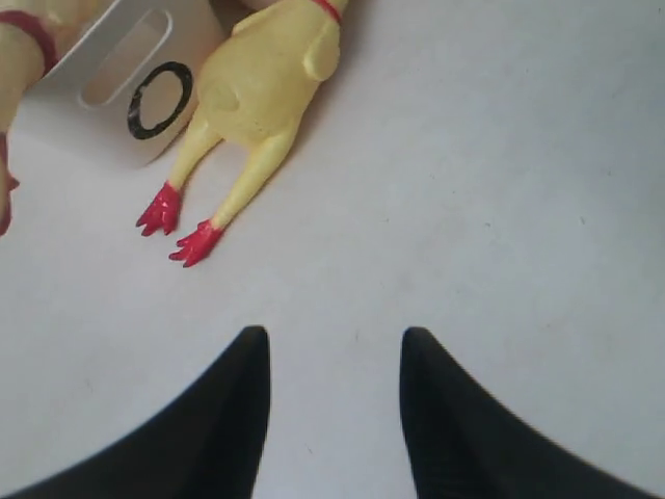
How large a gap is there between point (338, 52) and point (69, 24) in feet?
0.61

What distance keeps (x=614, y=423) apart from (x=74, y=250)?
1.380 feet

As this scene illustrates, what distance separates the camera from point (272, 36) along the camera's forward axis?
371 mm

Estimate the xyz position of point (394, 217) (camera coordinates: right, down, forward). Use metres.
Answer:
(0.048, -0.006, 0.387)

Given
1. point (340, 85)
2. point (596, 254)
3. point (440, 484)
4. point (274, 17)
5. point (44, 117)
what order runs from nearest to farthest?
point (440, 484) → point (44, 117) → point (596, 254) → point (274, 17) → point (340, 85)

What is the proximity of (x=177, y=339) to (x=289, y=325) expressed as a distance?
0.09 metres

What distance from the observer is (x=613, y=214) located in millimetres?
358

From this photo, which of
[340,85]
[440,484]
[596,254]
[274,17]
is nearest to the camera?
[440,484]

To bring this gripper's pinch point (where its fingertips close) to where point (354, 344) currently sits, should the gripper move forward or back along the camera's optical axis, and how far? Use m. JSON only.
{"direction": "forward", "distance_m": 0.250}

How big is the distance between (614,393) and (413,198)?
0.604ft

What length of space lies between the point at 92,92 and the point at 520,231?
0.30 metres

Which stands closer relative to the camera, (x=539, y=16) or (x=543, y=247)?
(x=543, y=247)

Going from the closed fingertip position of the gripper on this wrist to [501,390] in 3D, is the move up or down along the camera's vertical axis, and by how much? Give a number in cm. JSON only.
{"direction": "down", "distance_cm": 7.8}

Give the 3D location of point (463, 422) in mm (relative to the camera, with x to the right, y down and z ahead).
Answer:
(20, 30, 78)

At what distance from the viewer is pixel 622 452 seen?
321 millimetres

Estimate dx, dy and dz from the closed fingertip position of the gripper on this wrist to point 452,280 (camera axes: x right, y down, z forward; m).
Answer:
(0.085, 0.007, 0.248)

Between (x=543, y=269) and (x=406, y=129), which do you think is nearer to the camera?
(x=543, y=269)

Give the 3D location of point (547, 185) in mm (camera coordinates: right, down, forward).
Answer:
(156, -29, 372)

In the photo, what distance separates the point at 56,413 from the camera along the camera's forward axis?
400mm

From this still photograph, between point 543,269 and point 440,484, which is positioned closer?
point 440,484

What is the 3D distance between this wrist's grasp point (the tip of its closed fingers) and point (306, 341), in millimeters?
263

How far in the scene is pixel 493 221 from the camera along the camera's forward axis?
37.3cm

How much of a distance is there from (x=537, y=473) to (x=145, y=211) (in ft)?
1.29

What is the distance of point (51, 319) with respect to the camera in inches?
16.53

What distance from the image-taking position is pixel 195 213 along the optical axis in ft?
1.38

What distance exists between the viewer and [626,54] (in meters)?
0.38

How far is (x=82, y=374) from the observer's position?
40.4 centimetres
